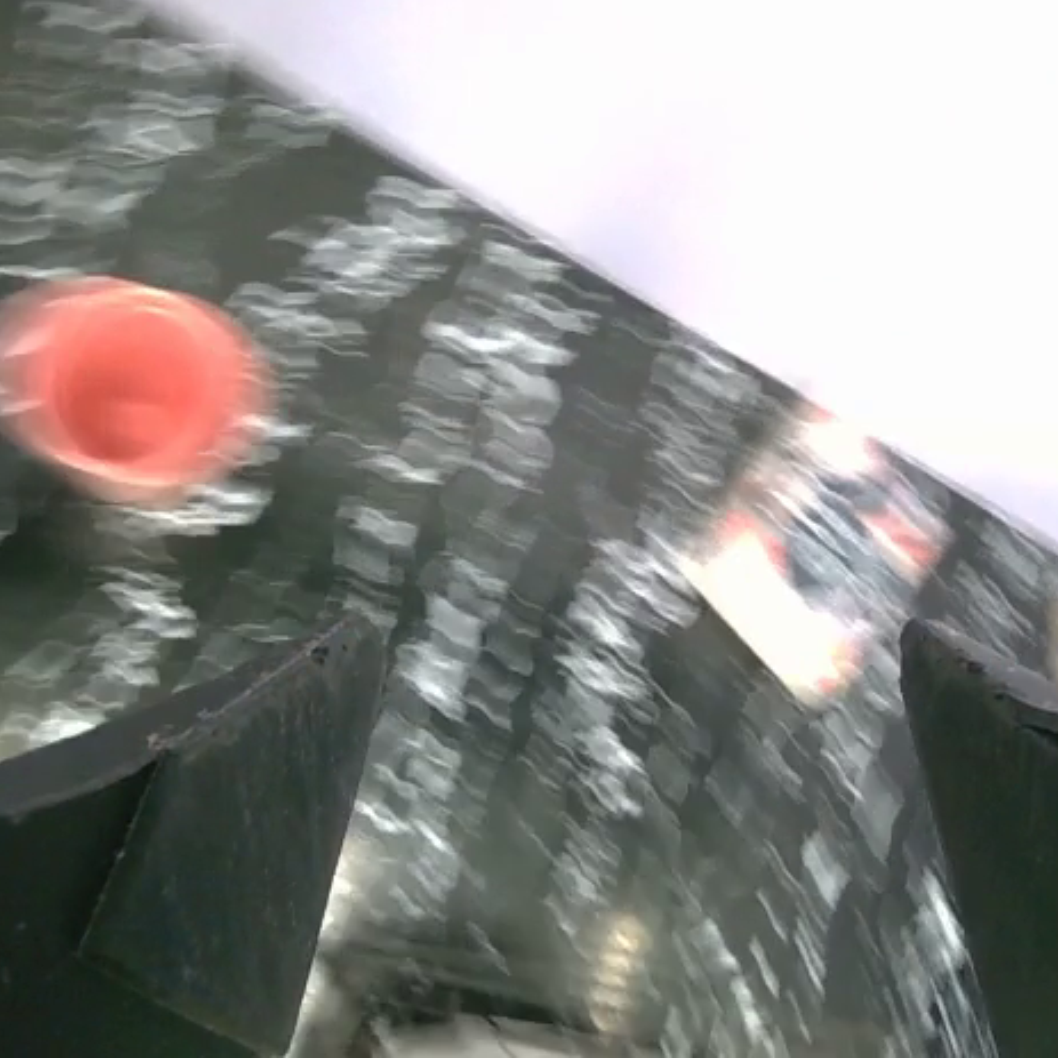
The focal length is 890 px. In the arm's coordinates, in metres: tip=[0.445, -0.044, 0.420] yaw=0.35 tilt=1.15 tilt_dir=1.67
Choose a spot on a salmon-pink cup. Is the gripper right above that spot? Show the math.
Salmon-pink cup: pixel (129, 382)
Where the gripper would land: (297, 689)
Offset right in the picture ~ -0.097 m
Offset up in the picture ~ 0.130 m
Picture right, in the arm's axes = (cos(yaw), sin(yaw)) = (cos(0.35), sin(0.35)) = (0.939, 0.343)
Picture up, in the arm's axes = (-sin(yaw), cos(yaw)) = (-0.343, 0.939)
Move = offset right * picture right + offset up * picture up = -0.097 * (0.939, 0.343) + 0.130 * (-0.343, 0.939) = (-0.136, 0.089) m
Target = tip + move = (0.445, -0.044) + (-0.136, 0.089) = (0.309, 0.045) m
Length of the move = sqrt((-0.136)**2 + 0.089**2) = 0.163 m
Lined up (within 0.02 m)? 0.163 >= 0.02, so no
